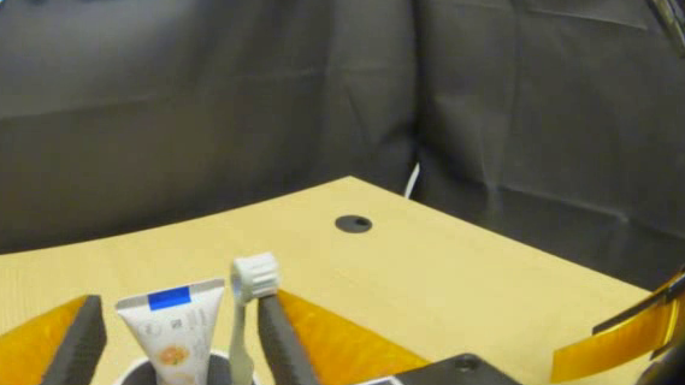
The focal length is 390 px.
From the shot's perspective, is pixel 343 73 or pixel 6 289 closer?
pixel 6 289

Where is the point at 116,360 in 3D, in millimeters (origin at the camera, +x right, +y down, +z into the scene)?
(-186, 190, 286)

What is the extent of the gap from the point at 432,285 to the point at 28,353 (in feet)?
1.486

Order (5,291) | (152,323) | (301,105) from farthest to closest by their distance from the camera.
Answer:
(301,105) → (5,291) → (152,323)

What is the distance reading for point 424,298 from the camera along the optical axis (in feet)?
1.490

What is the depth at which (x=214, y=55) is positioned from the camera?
0.550 meters

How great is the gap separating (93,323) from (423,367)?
0.394 ft

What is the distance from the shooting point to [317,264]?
50.5 centimetres

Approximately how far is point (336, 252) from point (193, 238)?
0.669ft

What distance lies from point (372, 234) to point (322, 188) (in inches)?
7.27

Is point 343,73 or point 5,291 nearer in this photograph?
point 5,291

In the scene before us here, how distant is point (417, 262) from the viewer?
1.721 feet

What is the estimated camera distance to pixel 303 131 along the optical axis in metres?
0.719

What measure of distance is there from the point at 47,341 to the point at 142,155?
49.4 cm

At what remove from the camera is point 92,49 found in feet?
1.369

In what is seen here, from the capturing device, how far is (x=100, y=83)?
0.443 metres

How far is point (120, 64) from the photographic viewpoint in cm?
45.2

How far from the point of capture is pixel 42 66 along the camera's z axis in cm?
38.0

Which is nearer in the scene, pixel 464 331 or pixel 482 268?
pixel 464 331

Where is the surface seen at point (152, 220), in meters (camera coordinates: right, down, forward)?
(-0.304, 0.059, 0.572)

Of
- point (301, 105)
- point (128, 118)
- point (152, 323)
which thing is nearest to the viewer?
point (152, 323)

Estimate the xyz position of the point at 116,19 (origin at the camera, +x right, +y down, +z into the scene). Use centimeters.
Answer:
(-30.5, -28.2, 42.4)

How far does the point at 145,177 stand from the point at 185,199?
8.5 cm
